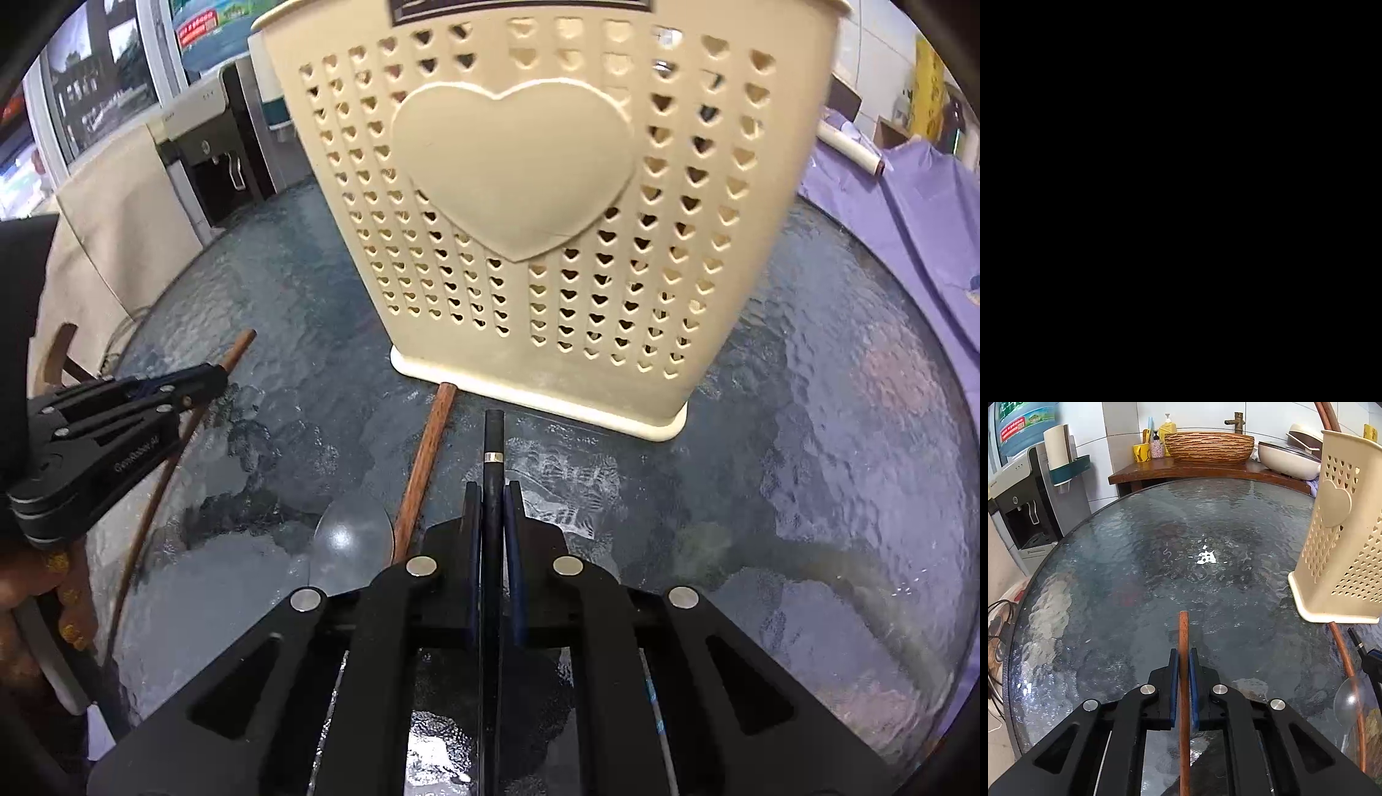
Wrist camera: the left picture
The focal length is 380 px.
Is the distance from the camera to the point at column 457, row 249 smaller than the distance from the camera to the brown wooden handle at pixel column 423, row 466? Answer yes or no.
Yes
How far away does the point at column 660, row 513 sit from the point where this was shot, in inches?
4.8 inches
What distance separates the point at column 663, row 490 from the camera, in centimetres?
12.6 centimetres
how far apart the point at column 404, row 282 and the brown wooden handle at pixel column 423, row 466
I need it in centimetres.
6.6 centimetres
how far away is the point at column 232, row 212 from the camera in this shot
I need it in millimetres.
731 millimetres
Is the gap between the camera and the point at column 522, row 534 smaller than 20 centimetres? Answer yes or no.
Yes
